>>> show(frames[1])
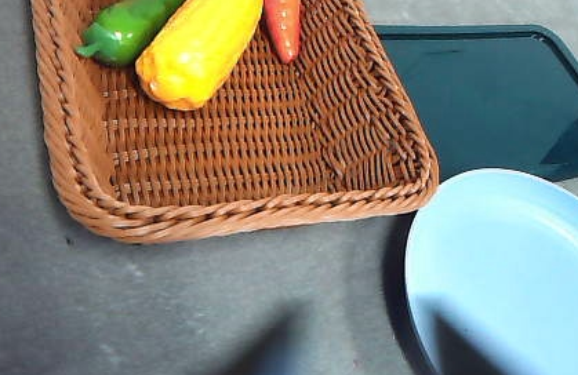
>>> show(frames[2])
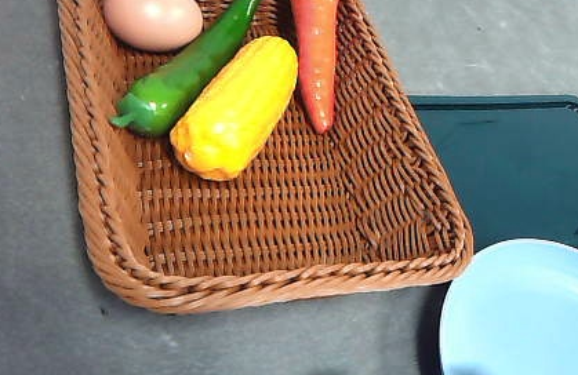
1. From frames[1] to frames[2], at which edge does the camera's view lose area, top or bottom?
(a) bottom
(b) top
a
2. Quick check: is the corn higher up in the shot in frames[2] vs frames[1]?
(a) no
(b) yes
a
